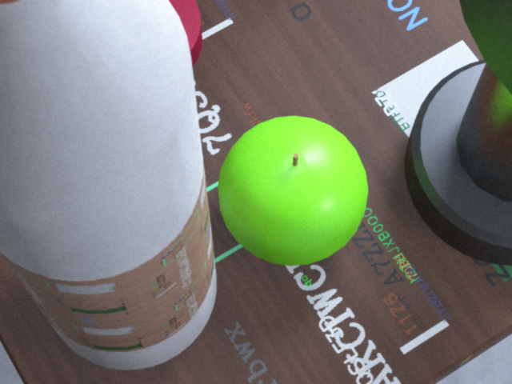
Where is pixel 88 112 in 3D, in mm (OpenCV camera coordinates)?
(-46, -22, 290)

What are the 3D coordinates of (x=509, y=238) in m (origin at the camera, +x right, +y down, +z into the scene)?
(0.123, 0.022, 0.511)

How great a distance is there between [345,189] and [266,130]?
1.87 inches

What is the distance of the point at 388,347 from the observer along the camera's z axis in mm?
526

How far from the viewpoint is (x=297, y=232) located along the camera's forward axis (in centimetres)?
48.9

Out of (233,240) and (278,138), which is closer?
(278,138)

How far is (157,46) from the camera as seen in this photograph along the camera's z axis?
306 millimetres

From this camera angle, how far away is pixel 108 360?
0.50m

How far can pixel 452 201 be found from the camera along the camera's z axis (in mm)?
518

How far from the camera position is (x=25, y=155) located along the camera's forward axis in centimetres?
29.4

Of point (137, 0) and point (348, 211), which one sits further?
point (348, 211)

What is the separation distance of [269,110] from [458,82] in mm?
104

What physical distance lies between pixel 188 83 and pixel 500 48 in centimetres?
13.9

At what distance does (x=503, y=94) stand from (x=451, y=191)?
86mm

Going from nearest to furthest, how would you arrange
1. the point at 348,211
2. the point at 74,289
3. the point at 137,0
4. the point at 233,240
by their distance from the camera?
1. the point at 137,0
2. the point at 74,289
3. the point at 348,211
4. the point at 233,240

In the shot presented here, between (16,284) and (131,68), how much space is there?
0.27 m

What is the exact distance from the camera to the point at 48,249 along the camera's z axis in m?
0.34

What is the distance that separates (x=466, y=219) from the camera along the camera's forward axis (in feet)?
1.69

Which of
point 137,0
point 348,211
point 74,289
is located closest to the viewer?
point 137,0

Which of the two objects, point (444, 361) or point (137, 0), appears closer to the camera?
point (137, 0)

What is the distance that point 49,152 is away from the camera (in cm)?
29.4

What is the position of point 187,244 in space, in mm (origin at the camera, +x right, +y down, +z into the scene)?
(-26, 20, 405)

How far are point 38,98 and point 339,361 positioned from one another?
0.933 ft
